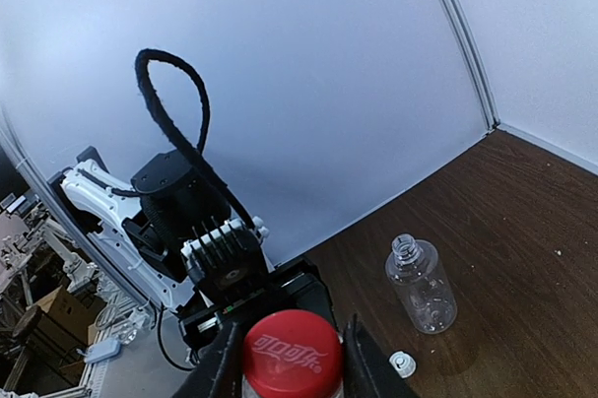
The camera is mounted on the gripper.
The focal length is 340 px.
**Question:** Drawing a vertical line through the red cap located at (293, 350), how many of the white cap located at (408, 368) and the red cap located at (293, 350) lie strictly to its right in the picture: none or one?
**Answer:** One

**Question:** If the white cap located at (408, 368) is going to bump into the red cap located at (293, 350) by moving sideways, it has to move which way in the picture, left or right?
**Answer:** Left

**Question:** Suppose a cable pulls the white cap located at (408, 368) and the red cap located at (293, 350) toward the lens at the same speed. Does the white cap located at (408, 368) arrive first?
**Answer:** No

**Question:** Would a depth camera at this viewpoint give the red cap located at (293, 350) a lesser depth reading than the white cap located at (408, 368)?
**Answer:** Yes

